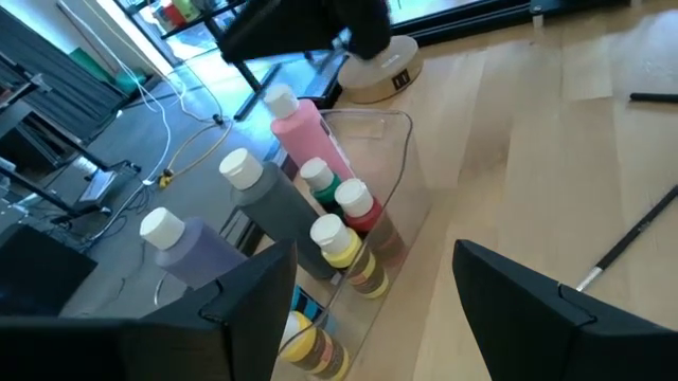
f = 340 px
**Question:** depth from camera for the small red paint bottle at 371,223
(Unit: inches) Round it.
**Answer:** I'd estimate 12 in.

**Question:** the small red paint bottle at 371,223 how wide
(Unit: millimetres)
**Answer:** I'd estimate 29 mm.

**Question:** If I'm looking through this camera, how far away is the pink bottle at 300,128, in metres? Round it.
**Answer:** Roughly 0.32 m.

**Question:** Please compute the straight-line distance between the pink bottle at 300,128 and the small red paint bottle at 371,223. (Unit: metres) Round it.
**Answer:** They're about 0.11 m apart.

